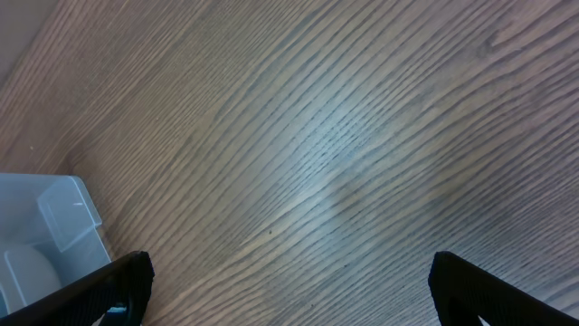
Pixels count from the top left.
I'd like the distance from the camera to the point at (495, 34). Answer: It's roughly 21.7 centimetres from the lens.
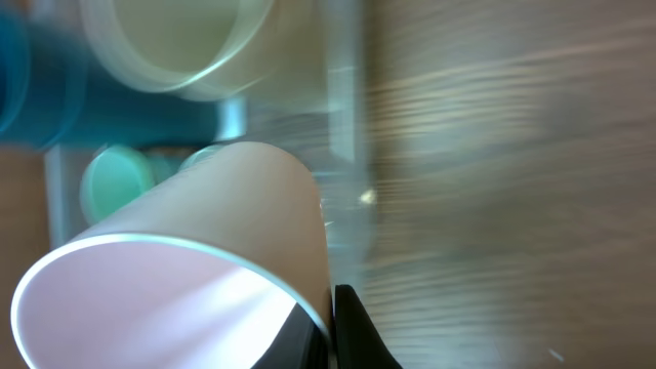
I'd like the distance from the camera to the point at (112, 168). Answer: It's roughly 31.0 centimetres from the lens.
